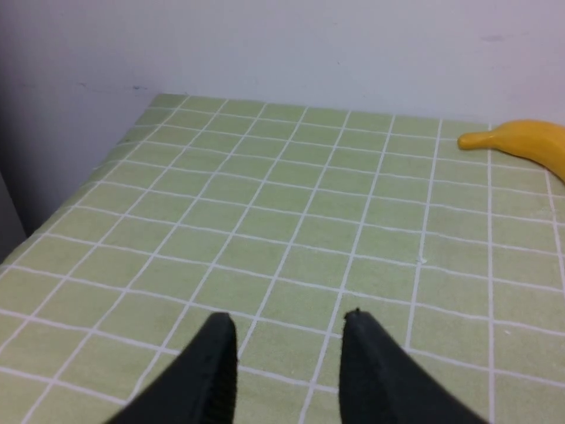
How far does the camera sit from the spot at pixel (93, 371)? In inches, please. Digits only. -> 11.9
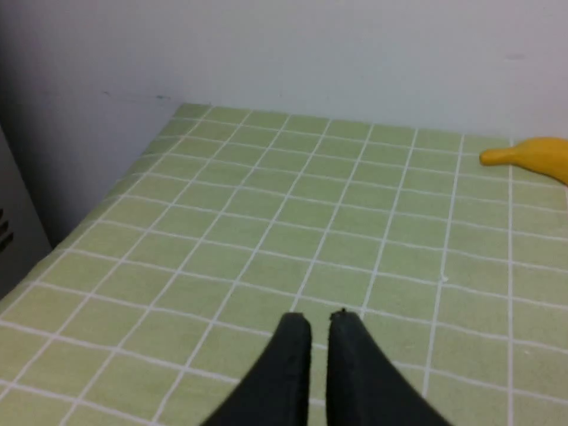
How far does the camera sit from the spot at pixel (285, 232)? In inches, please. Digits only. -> 17.0
